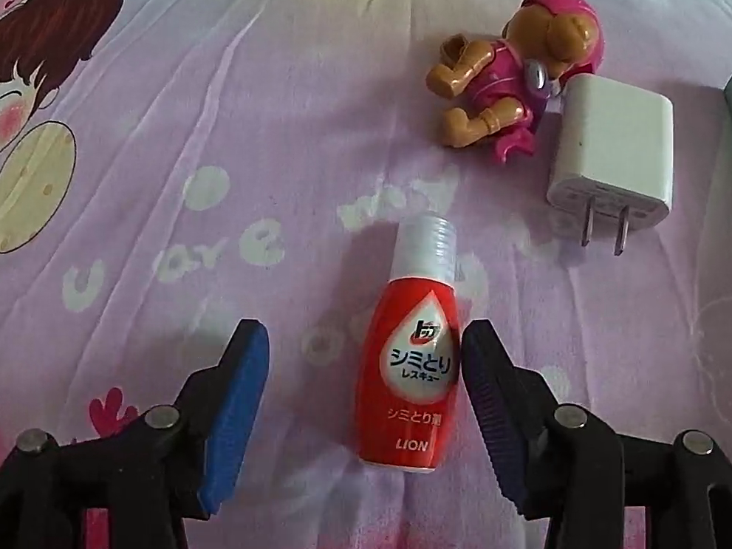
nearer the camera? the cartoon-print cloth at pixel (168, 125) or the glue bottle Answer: the glue bottle
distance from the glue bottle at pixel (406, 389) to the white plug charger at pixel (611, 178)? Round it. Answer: about 9 centimeters
